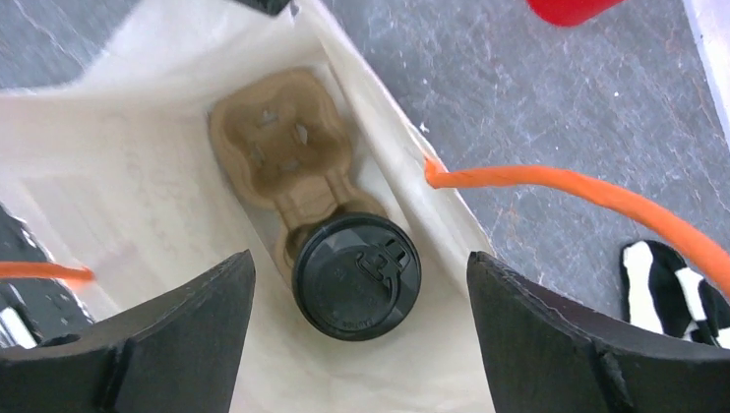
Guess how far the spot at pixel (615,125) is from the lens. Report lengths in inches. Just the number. 19
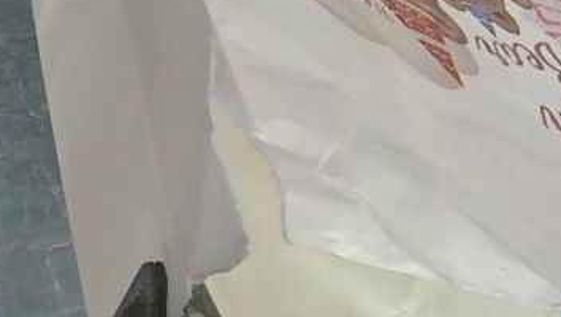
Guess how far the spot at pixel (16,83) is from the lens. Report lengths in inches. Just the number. 14
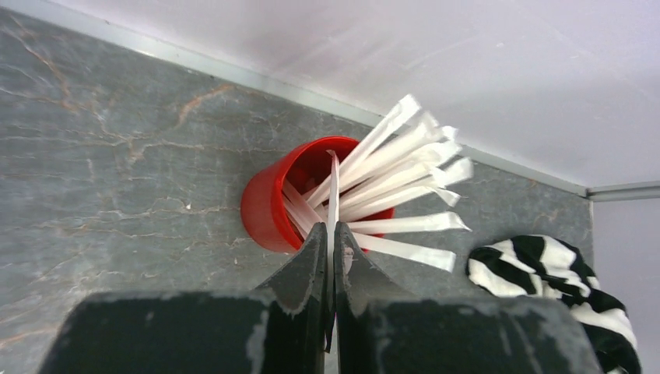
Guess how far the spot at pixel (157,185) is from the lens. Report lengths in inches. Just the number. 14
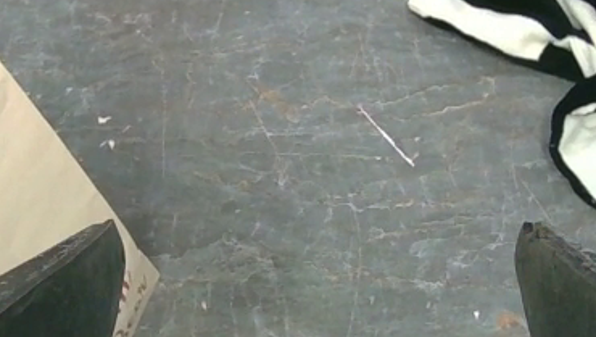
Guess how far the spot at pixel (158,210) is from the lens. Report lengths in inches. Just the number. 21
